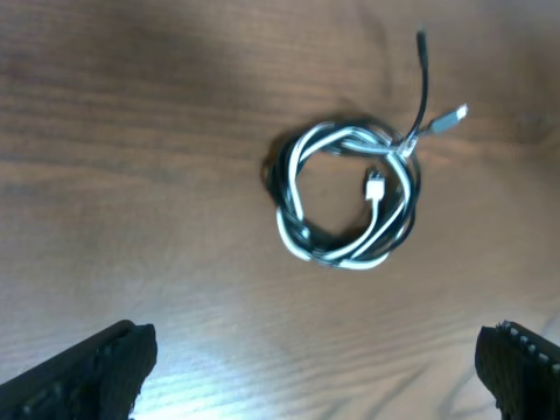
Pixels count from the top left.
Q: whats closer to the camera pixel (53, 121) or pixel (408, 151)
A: pixel (53, 121)
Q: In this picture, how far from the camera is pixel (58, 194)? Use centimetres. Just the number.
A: 24.0
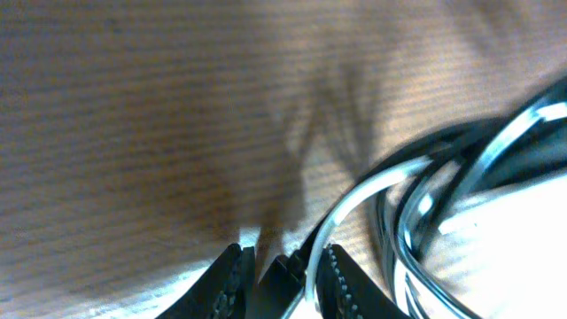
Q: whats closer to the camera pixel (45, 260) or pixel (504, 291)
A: pixel (45, 260)
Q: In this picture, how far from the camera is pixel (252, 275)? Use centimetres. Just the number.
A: 10.5
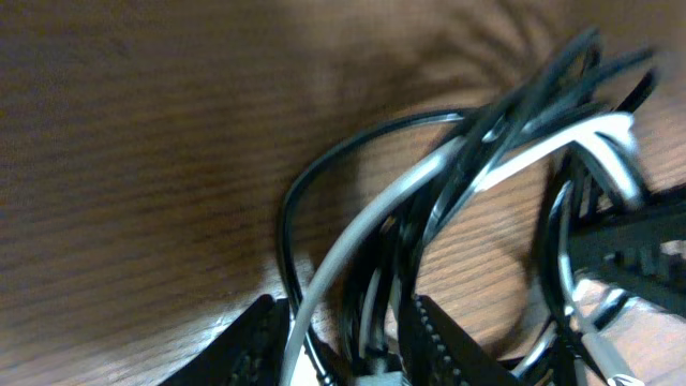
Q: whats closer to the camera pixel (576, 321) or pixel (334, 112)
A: pixel (334, 112)
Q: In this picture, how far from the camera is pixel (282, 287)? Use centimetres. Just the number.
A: 11.0
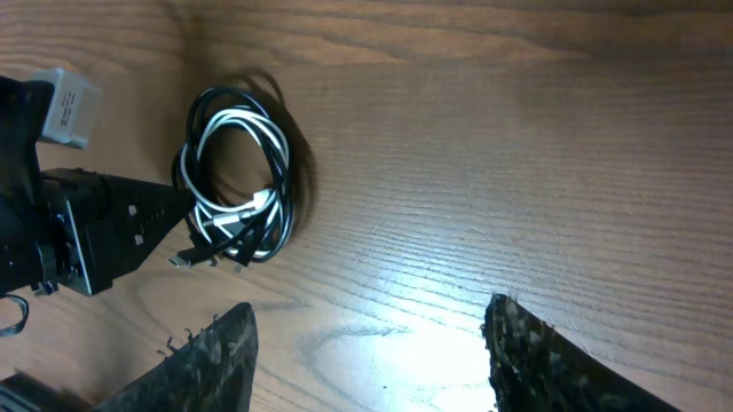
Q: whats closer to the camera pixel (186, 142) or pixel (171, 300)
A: pixel (186, 142)
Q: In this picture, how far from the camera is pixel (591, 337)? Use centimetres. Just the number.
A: 20.9
